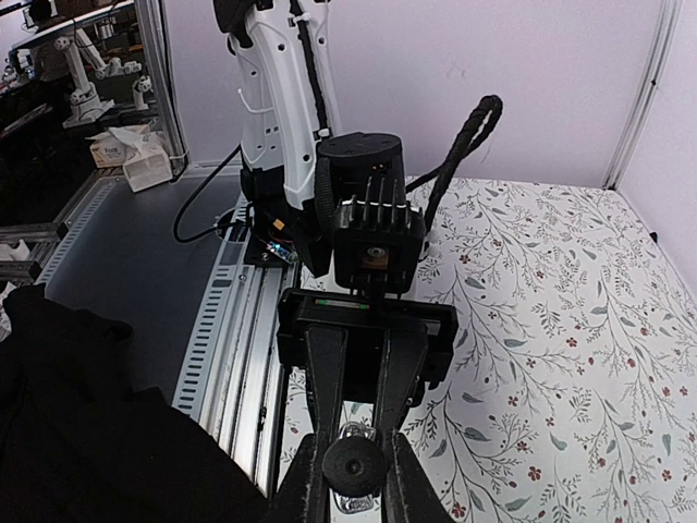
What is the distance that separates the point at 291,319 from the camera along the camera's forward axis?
0.201 metres

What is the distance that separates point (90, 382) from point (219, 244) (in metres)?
0.311

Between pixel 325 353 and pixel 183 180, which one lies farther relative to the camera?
pixel 183 180

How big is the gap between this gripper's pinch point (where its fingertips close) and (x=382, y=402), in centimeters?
6.8

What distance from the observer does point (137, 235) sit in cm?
59.4

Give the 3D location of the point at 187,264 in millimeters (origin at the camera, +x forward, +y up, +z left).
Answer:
(545, -7, 254)

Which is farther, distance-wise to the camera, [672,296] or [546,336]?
[672,296]

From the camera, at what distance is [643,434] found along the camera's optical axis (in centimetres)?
33.4

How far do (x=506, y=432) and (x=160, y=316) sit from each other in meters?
0.473

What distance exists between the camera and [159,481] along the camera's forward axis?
27.6 cm

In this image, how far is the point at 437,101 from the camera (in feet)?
2.195

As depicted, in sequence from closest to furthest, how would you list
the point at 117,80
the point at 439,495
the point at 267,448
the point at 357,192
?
1. the point at 357,192
2. the point at 439,495
3. the point at 267,448
4. the point at 117,80

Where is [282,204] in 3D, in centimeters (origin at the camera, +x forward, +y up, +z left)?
(54.0, 8.2, 10.0)

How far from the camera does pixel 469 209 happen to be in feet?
2.112

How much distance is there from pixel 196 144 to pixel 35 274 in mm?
430

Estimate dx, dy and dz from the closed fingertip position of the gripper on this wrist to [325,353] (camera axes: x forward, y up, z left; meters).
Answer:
(0.080, 0.007, 0.013)

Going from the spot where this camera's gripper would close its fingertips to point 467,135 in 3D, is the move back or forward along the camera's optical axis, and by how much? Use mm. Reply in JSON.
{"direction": "forward", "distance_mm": 67}

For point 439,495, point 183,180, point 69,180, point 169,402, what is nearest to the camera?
point 439,495

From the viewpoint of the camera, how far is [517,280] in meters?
0.523

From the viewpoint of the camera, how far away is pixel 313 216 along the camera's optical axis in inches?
11.79

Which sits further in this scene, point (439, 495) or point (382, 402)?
point (439, 495)

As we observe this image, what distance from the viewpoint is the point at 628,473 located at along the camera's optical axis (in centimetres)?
30.3

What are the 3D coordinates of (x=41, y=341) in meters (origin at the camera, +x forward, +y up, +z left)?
(0.335, -0.100, 0.374)

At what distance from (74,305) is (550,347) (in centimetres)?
71.2

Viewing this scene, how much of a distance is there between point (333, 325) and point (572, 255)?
54.4cm

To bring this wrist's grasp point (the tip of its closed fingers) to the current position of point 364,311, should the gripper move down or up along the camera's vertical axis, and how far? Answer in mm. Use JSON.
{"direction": "up", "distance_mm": 25}

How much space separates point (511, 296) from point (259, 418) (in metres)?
0.376
